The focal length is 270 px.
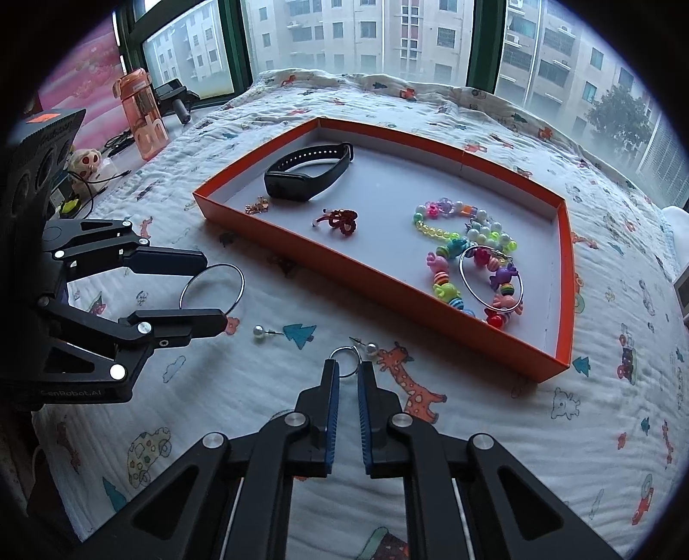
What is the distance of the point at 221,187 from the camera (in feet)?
0.715

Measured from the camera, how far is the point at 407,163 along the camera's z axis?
0.252 metres

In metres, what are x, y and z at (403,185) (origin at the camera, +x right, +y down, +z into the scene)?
(0.054, -0.107, 0.230)

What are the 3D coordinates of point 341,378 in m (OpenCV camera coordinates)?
(-0.002, 0.042, 0.136)

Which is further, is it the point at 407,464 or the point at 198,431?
the point at 198,431

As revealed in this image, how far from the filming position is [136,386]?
0.424ft

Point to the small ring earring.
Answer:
(344,359)

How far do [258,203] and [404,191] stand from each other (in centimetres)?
13.2

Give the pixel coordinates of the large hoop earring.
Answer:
[213, 286]

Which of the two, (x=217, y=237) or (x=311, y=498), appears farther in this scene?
(x=217, y=237)

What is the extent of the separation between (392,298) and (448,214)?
0.362ft

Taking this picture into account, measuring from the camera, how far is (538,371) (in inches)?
4.54

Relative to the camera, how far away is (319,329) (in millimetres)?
152

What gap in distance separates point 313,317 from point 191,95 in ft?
2.863

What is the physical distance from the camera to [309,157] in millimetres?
253

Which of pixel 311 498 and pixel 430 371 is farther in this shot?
pixel 430 371

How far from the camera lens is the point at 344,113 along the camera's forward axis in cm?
34.7

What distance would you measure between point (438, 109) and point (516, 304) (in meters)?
0.403

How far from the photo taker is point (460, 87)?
343 mm
